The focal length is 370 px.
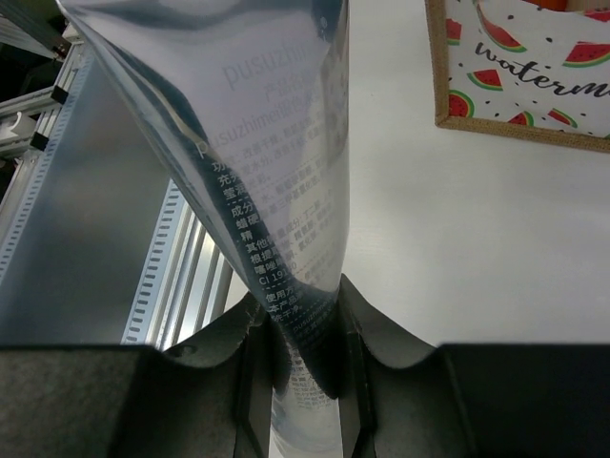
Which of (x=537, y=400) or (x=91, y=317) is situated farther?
(x=91, y=317)

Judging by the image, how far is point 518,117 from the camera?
1.061ft

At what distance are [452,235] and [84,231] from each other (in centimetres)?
52.7

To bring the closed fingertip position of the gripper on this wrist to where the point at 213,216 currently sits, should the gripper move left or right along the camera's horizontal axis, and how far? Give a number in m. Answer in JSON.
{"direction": "left", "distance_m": 0.020}

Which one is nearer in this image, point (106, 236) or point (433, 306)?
point (433, 306)

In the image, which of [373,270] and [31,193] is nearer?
[373,270]

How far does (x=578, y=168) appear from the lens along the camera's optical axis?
30.0cm

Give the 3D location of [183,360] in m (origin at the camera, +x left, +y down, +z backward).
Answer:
(0.023, 0.023, -0.067)

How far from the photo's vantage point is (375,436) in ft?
0.213

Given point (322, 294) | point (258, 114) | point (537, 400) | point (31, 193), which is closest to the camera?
point (537, 400)

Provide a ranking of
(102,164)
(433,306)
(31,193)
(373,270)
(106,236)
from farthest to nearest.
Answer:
1. (31,193)
2. (102,164)
3. (106,236)
4. (373,270)
5. (433,306)

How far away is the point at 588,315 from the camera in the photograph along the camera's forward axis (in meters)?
0.265

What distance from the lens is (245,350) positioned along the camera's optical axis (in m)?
0.079

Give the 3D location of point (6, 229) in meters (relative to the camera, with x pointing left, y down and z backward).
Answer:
(0.552, -0.006, -0.673)

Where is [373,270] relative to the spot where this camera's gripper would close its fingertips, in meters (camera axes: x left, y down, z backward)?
(-0.061, 0.015, -0.197)

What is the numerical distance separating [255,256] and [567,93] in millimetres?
274

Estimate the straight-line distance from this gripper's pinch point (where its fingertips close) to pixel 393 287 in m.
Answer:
0.201

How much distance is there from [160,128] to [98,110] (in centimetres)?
72.8

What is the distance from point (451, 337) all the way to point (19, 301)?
2.072 ft

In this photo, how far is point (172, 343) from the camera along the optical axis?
420mm

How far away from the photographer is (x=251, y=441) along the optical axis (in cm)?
8.1

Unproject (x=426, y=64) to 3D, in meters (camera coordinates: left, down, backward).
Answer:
(-0.127, -0.182, -0.400)

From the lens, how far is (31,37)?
6.582 feet

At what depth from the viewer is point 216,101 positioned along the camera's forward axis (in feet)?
0.252

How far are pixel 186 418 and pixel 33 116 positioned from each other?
984 mm

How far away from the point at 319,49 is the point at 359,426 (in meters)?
0.084

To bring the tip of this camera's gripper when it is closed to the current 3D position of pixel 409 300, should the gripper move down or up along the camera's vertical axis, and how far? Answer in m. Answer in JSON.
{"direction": "down", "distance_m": 0.039}
